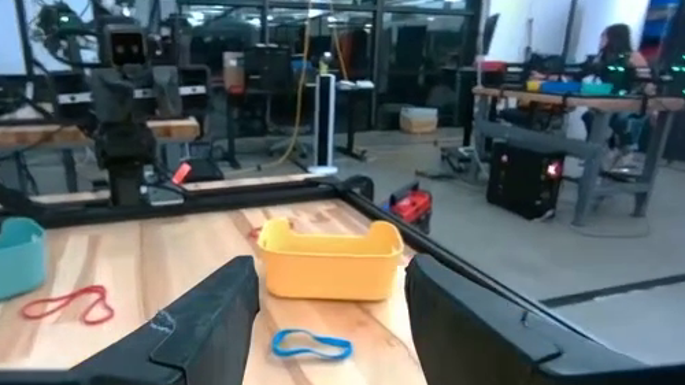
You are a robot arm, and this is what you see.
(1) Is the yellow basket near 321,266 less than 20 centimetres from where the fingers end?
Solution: No.
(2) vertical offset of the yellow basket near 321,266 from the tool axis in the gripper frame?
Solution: Down 16.7 centimetres.
